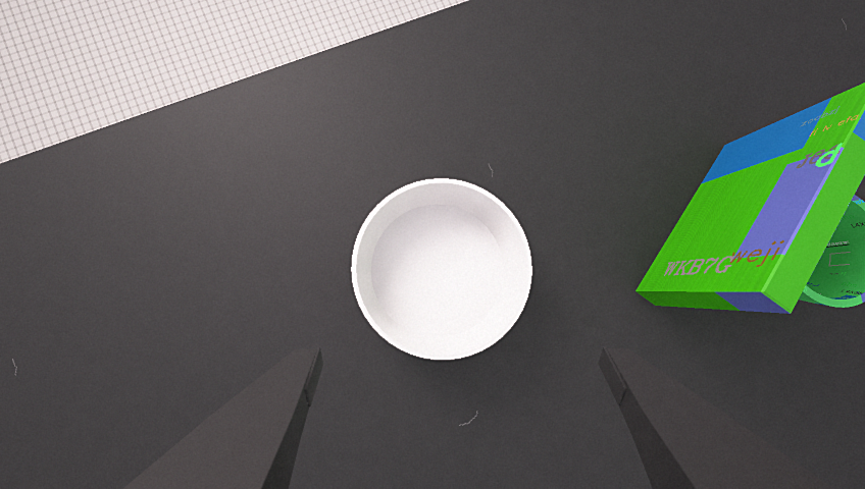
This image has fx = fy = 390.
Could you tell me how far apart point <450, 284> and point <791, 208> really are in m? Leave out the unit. 0.168
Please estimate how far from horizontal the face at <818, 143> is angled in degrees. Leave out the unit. 90
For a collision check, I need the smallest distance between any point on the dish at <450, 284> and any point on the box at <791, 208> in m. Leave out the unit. 0.081
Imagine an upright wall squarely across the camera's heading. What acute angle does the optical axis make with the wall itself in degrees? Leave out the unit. 8
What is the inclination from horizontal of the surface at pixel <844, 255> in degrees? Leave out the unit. 77
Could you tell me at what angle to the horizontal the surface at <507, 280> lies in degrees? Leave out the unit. 77
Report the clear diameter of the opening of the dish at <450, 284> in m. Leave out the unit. 0.091
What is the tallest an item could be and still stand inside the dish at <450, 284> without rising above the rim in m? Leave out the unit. 0.028
